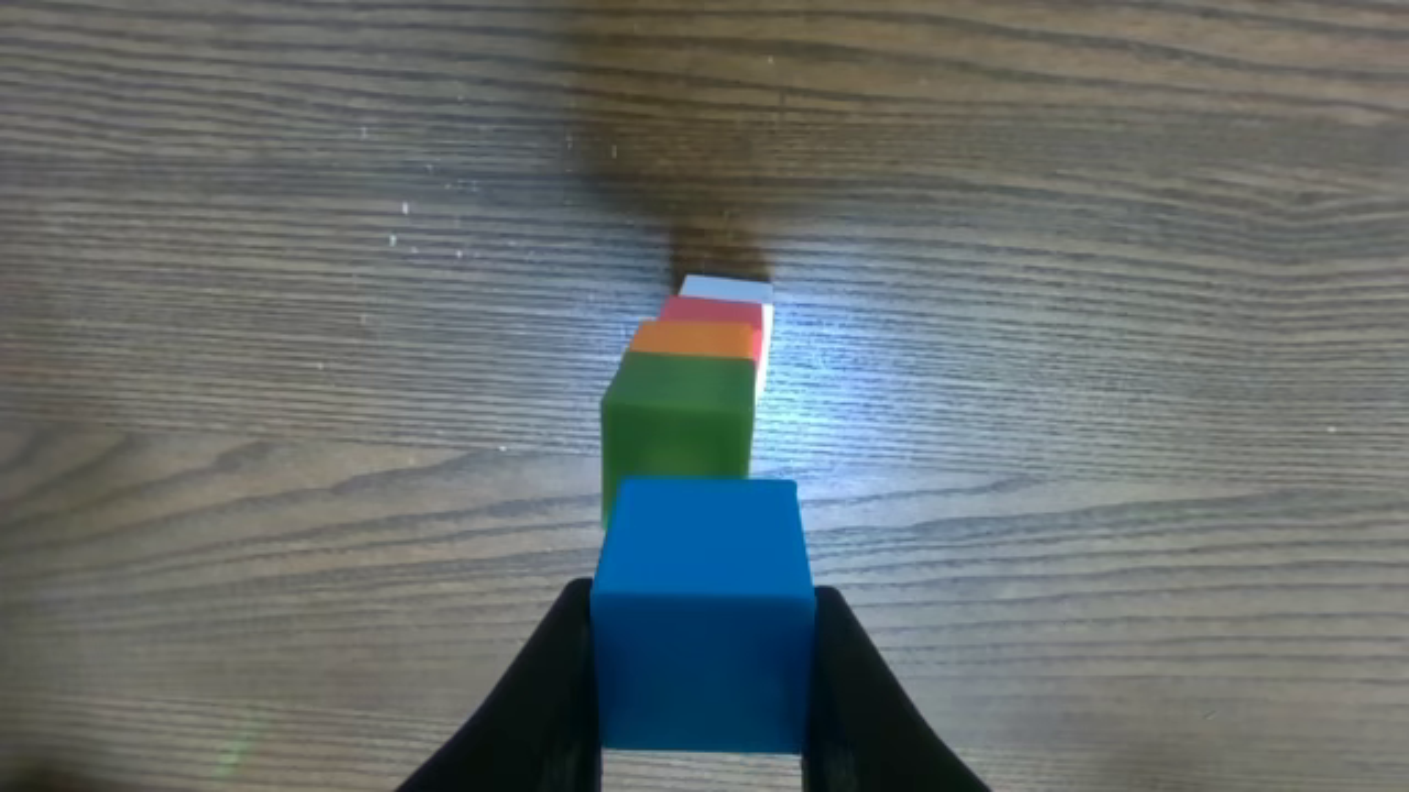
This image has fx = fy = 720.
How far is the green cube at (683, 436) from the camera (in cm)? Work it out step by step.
Physical span ≈ 2.6 cm
Opposite edges: (602, 436), (751, 436)
Span in the image = 751 − 602 = 149 px
Distance = focal length × physical span / span in the image = 720 × 2.6 / 149 = 12.6 cm
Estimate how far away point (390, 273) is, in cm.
22.3
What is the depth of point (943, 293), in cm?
21.4
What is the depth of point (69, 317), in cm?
23.5
